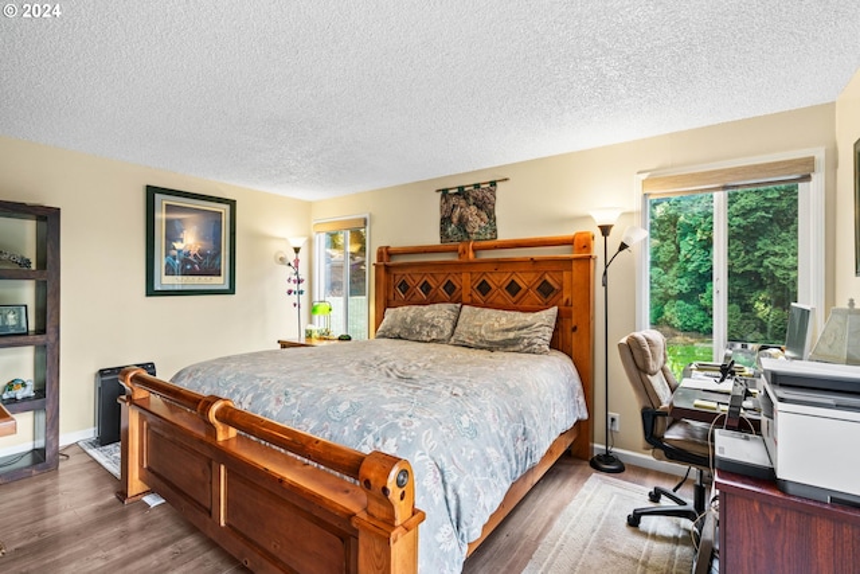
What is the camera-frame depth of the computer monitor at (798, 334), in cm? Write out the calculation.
Edges: (802, 303), (794, 359)
Physical size across the view ≈ 24.7 cm
Size in pixels = sqrt((802 - 794)^2 + (359 - 303)^2) = 57 px
Focal length ≈ 400 px
Depth = focal length * physical size / size in pixels = 400 * 24.7 / 57 = 173.3 cm
